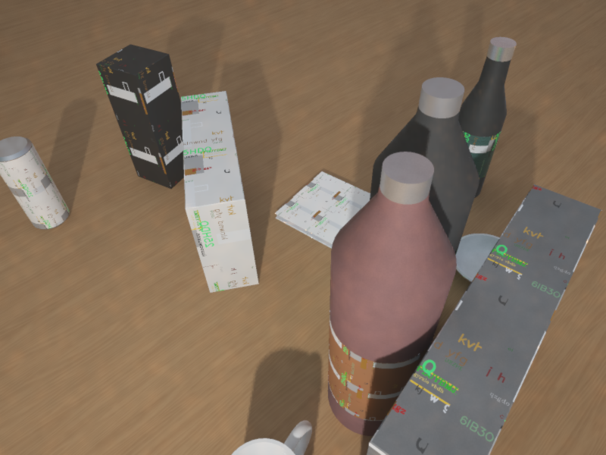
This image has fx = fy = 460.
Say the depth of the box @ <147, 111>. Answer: Approx. 632mm
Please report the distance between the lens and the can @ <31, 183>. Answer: Approx. 619mm
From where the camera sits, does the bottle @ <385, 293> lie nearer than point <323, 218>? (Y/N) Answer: Y
